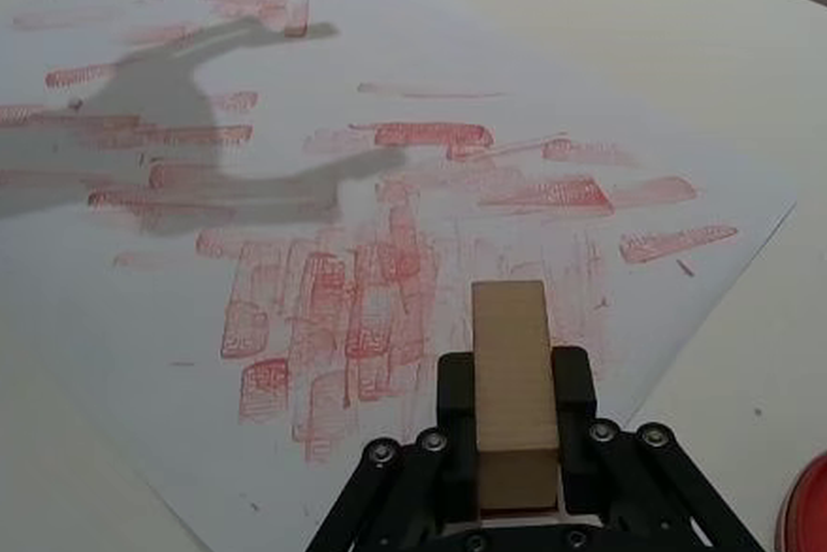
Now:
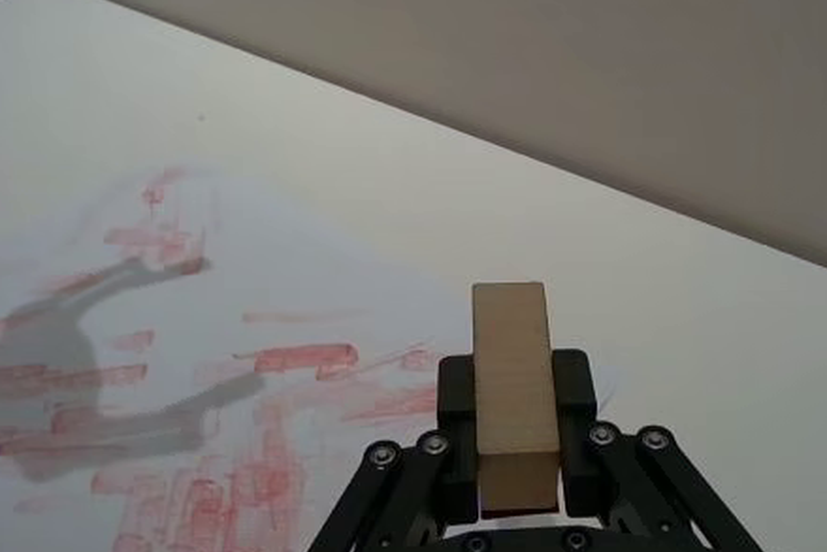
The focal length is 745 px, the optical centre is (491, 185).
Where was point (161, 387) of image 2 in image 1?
[269, 151]
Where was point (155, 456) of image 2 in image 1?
[267, 223]
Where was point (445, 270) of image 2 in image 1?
[587, 58]
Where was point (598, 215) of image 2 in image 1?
[761, 16]
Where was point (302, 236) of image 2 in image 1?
[420, 8]
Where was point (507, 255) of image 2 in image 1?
[658, 49]
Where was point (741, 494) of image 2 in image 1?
out of view
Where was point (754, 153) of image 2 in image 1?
out of view
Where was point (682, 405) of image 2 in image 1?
out of view
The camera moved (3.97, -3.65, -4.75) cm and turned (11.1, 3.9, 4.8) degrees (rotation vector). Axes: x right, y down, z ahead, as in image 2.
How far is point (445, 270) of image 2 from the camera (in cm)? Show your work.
Match in image 1: (587, 58)
Lens distortion: small
With the camera's turn undone = (587, 58) rotated by (-11.1, -3.9, -4.8) degrees = (530, 198)
Shift in x = 530 - 445 = 85 px
Pixels from centre = 530 - 491 = 39 px
Depth = (focal length * move right - pixels from centre * move ahead) / shift = (745 * 3.97 - 39 * (-4.75)) / 85 = (2957.65 - (-185.25)) / 85 = 3142.9 / 85 = 37.0 cm
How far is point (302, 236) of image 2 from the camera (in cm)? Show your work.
Match in image 1: (420, 8)
Lens distortion: small
With the camera's turn undone = (420, 8) rotated by (-11.1, -3.9, -4.8) degrees = (362, 163)
Shift in y = 163 - 236 = -73 px
Pixels from centre = 163 - 185 = -22 px
Depth = (focal length * move down - pixels from centre * move ahead) / shift = (745 * (-3.65) - (-22) * (-4.75)) / (-73) = (-2719.25 - 104.5) / (-73) = -2823.75 / (-73) = 38.7 cm
